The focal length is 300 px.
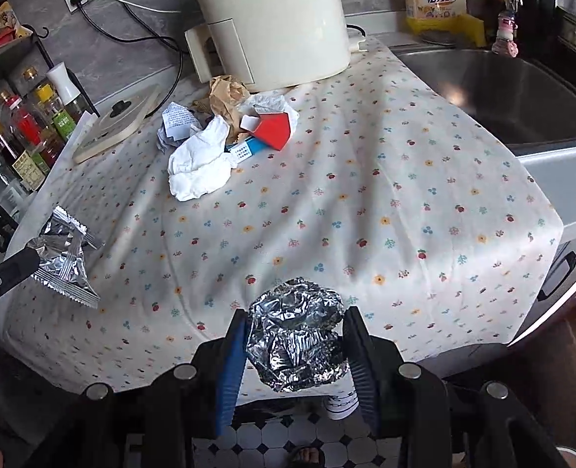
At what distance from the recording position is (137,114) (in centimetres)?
48.6

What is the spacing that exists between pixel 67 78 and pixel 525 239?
2.783 ft

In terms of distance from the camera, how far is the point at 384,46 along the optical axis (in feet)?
1.491

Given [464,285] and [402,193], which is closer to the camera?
[464,285]

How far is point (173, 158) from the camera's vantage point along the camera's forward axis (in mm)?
290

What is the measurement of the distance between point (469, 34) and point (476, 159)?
1.442 ft

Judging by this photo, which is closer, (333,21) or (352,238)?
(352,238)

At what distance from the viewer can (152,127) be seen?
0.462 meters

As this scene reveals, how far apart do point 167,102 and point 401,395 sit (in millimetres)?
620

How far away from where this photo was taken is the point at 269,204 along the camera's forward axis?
0.279 metres

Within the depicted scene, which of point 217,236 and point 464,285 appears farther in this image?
point 217,236

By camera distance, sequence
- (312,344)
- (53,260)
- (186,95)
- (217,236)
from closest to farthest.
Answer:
(312,344), (53,260), (217,236), (186,95)

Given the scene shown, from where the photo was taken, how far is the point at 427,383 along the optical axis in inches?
2.60

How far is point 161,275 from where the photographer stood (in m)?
0.258

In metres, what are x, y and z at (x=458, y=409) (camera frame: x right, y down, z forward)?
(0.044, 0.045, 0.059)

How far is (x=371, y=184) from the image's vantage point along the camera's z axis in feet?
0.826

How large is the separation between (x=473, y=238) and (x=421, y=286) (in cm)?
5.7

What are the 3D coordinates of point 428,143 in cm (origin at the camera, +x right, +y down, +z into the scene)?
(13.6, -8.9, 26.3)

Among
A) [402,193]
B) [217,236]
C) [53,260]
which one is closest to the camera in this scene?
[53,260]

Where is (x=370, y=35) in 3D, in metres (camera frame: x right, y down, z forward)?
(0.180, -0.439, 0.546)

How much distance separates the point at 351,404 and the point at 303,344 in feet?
1.095

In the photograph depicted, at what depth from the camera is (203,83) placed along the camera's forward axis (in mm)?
531

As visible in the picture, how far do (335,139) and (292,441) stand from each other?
40.01 inches
